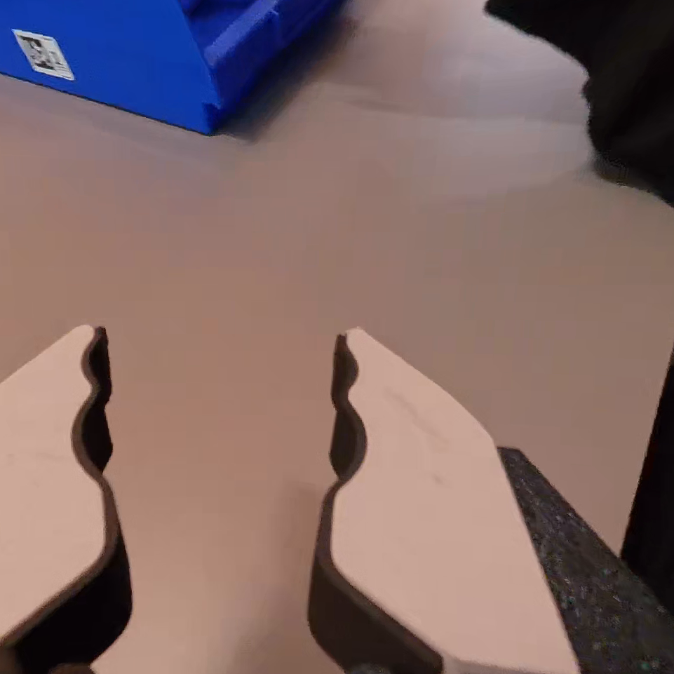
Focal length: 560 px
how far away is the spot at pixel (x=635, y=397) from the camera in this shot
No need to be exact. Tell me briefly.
About 25cm from the camera.
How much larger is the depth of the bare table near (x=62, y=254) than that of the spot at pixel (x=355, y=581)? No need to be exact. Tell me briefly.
I'd say 23cm.
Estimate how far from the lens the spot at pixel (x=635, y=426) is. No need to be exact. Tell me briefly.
24cm.
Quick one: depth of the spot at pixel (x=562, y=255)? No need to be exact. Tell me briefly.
Its depth is about 30cm.
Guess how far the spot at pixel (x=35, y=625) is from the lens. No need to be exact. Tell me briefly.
It's roughly 6cm from the lens.
